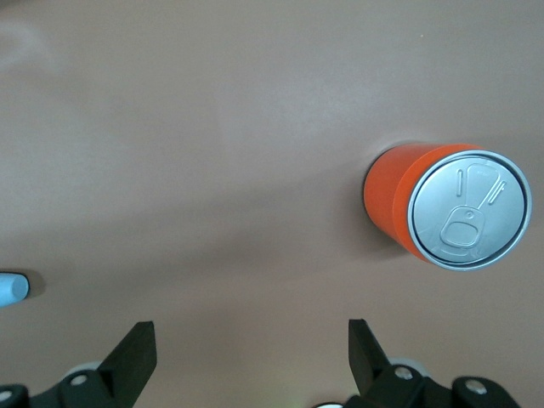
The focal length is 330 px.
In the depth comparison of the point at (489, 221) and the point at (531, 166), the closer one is the point at (489, 221).
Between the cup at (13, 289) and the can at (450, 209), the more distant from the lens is the cup.
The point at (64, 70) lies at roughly 60 centimeters from the camera.
